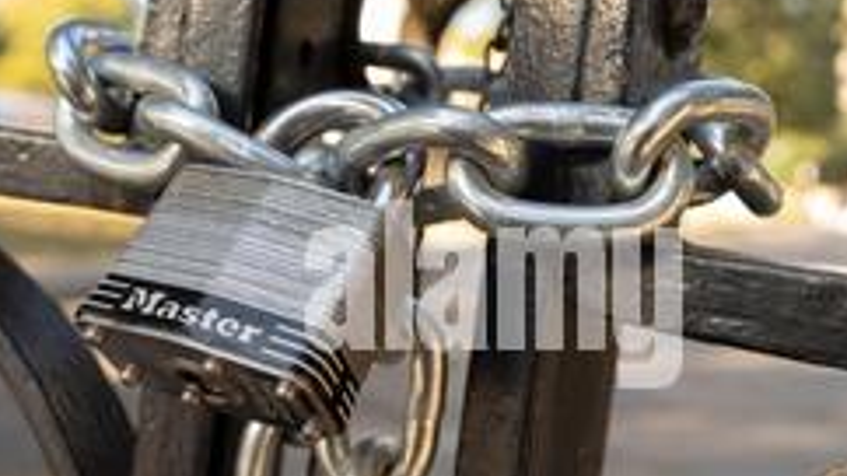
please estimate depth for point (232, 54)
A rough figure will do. Approx. 36 cm.
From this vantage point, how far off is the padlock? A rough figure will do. Approx. 31 cm.
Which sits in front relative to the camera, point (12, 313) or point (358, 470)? Point (358, 470).
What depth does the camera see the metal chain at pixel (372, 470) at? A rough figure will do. Approx. 35 cm.
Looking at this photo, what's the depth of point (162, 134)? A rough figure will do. Approx. 33 cm.
